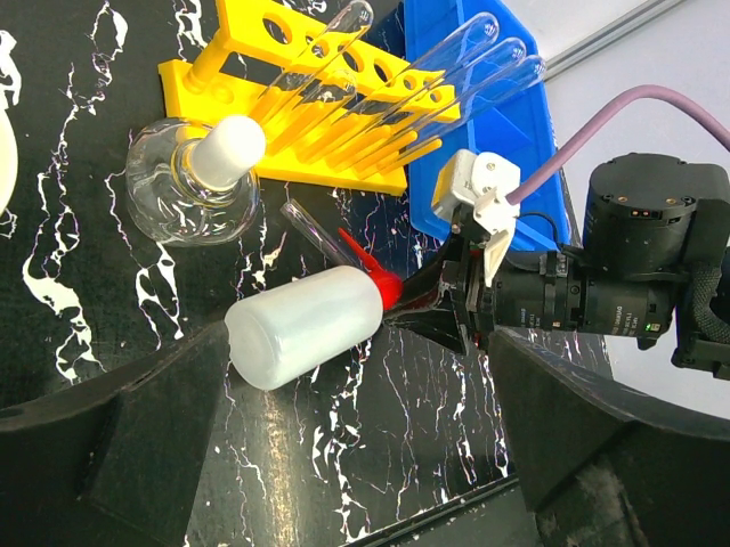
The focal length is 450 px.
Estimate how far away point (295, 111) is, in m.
0.300
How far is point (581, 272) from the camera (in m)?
0.291
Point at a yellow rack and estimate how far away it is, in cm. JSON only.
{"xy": [188, 81], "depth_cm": 30.1}
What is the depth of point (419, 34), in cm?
52.9
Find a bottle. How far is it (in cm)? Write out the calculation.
Location: (302, 326)
Endpoints: (287, 282), (320, 364)
Size in pixels = sqrt((320 - 287)^2 + (364 - 282)^2) = 88 px
Actual size: about 5.8 cm
Distance = focal length * actual size / size in pixels = 450 * 5.8 / 88 = 29.7 cm
